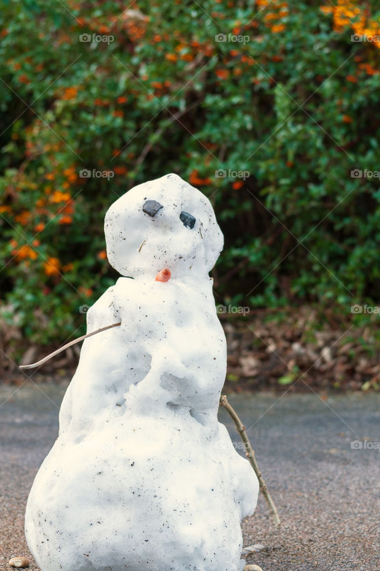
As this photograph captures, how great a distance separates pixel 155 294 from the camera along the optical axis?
278 cm

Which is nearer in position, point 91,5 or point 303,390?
point 303,390

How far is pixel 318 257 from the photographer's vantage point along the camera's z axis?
6.79 meters

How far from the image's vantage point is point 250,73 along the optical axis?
668 centimetres

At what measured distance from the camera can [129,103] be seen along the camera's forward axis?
7115 millimetres

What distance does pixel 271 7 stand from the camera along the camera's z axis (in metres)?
6.56

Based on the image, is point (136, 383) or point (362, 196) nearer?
point (136, 383)

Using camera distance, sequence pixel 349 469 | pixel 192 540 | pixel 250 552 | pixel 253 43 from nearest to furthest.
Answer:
pixel 192 540 → pixel 250 552 → pixel 349 469 → pixel 253 43

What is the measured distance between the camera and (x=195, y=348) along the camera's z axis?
274cm

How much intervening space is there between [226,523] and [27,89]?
5568 mm

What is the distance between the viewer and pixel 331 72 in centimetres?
652

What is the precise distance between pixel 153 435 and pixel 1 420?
9.40ft

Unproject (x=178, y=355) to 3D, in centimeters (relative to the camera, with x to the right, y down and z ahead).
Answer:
(-4, 22, 272)

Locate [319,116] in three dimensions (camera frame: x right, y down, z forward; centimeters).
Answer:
(96, -126, 652)

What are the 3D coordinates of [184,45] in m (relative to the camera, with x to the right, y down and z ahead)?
(-0.04, -1.87, 6.77)

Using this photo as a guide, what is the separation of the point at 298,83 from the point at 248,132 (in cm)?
55

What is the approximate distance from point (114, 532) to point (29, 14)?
531cm

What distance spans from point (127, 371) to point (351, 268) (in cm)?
413

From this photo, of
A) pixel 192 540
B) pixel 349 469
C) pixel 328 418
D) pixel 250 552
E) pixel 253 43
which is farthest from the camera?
pixel 253 43

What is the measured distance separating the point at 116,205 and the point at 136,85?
4186 mm

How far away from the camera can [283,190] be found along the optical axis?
6.56m

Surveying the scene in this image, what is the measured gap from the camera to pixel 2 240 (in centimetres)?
766

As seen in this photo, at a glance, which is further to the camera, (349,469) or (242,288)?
(242,288)
